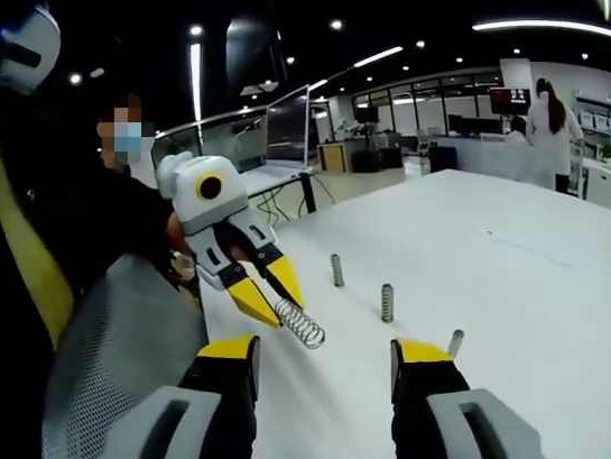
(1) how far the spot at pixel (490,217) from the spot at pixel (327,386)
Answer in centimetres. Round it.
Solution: Roughly 57cm
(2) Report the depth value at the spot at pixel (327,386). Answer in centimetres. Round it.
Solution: Roughly 22cm
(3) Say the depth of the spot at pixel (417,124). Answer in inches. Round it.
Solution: Roughly 198in
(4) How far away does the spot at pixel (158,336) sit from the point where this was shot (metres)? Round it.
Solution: Roughly 0.25m
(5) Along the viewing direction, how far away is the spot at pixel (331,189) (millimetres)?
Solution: Roughly 4208mm
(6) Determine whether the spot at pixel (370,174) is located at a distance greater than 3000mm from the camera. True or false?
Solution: True
